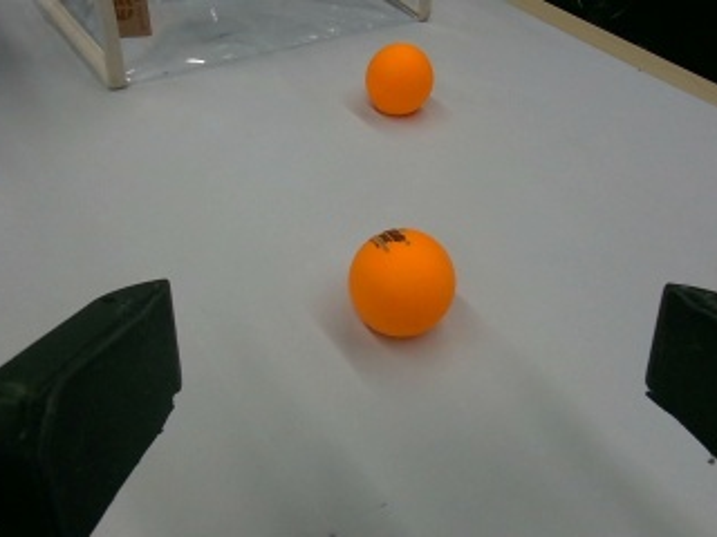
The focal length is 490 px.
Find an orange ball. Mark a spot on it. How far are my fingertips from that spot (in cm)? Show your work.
Where the fingertips would meet: pixel (409, 296), depth ≈ 11.2 cm
Orange ball: pixel (402, 269), depth ≈ 16.4 cm
Forward = object depth - fingertip depth = 16.4 - 11.2 = 5.2 cm
Right of the fingertips ≈ 0.2 cm
Down from the fingertips ≈ -0.6 cm
Total distance = √(forward² + right² + down²) = √(5.2² + 0.2² + (-0.6)²) = 5.2 cm
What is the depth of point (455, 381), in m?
0.179
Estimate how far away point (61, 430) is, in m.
0.056
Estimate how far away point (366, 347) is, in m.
0.184
